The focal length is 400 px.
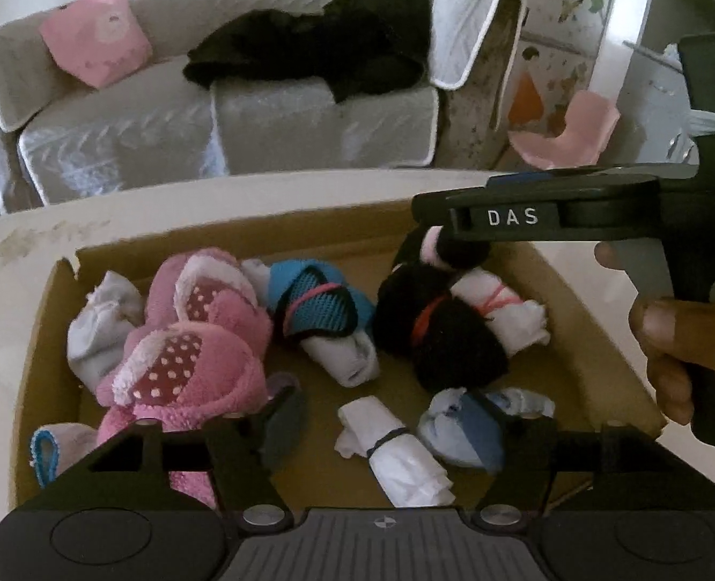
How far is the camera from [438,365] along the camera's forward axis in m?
0.20

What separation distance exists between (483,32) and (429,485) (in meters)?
1.03

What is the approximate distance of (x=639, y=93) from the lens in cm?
98.7

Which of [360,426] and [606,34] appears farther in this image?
[606,34]

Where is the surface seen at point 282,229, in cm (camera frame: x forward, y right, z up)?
(28.1, -5.3, 4.3)

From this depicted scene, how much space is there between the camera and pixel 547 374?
9.21 inches

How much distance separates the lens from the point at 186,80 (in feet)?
3.06

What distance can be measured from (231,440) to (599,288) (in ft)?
1.10

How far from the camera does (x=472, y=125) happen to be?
1.07 m

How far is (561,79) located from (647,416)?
4.734 feet

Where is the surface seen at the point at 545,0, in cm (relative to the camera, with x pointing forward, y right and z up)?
(96.2, 60.0, 97.6)

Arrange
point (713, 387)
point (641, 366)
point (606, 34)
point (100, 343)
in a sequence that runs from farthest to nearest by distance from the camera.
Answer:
1. point (606, 34)
2. point (641, 366)
3. point (100, 343)
4. point (713, 387)

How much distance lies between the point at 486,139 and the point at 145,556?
1.27m

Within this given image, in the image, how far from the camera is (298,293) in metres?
0.22

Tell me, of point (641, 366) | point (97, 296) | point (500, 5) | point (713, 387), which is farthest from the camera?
point (500, 5)

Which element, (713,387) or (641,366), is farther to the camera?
(641,366)

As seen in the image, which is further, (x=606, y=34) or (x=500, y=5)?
(x=606, y=34)

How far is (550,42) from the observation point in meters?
1.08

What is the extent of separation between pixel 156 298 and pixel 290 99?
86.9 centimetres

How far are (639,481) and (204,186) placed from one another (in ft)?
1.39

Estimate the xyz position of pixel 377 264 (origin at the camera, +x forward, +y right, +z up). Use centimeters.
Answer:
(30.3, 1.5, 2.0)

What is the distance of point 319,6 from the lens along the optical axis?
116.5 centimetres

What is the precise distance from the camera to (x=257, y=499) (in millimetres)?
65
